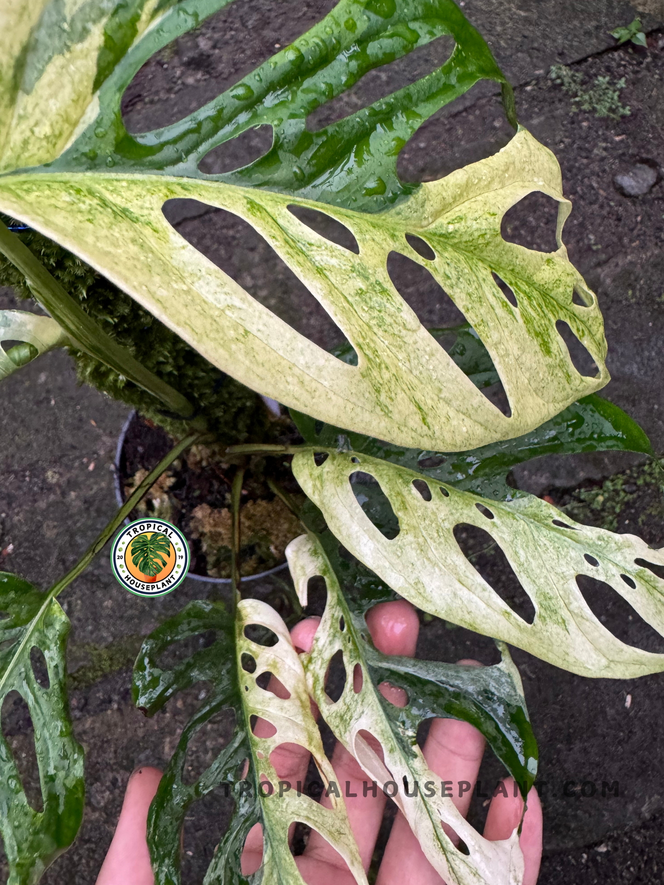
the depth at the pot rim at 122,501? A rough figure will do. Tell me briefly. About 364 millimetres from the camera.
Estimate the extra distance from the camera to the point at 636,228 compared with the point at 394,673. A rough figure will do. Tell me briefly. The point at 636,228 is farther by 155 millimetres.
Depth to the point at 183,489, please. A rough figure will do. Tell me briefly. Somewhere near 368 millimetres.
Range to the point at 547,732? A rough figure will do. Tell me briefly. Depth: 387 millimetres.
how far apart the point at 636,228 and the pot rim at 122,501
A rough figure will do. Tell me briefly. roughly 305 millimetres
